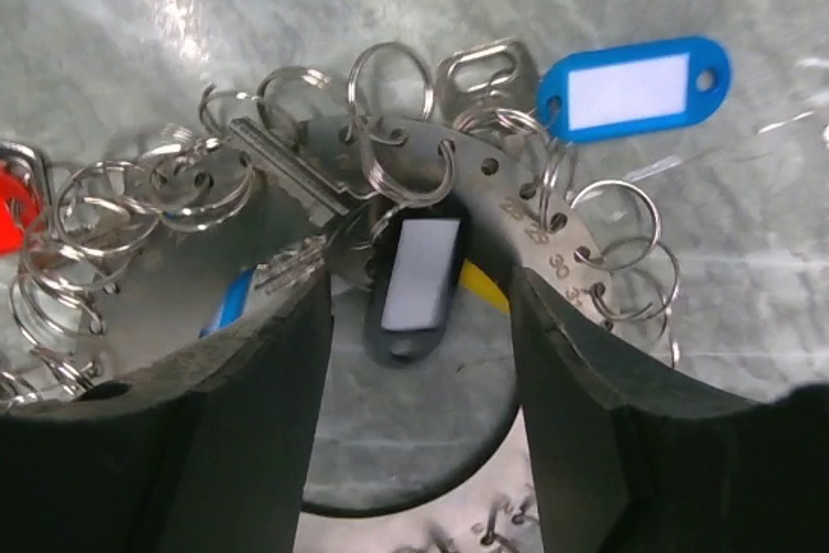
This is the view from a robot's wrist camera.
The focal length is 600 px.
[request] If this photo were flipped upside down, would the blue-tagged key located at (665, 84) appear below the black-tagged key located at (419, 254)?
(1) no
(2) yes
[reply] 2
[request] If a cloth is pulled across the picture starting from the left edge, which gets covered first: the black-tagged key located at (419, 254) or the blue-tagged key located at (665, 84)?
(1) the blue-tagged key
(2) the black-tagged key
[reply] 2
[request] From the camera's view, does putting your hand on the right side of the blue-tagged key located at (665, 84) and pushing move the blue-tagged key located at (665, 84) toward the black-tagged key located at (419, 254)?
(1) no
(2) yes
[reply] 2
